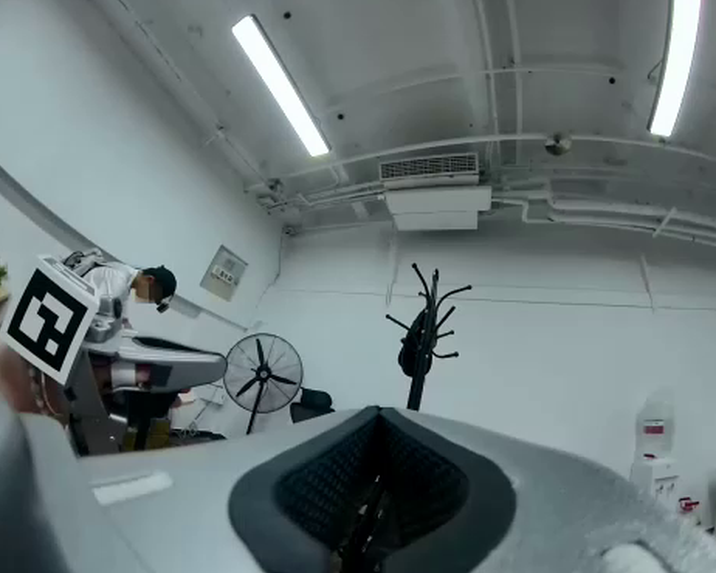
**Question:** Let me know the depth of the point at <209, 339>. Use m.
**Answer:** Roughly 2.43 m.

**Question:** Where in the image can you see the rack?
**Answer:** <420, 346>

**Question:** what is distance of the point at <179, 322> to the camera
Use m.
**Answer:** Roughly 2.14 m from the viewpoint.

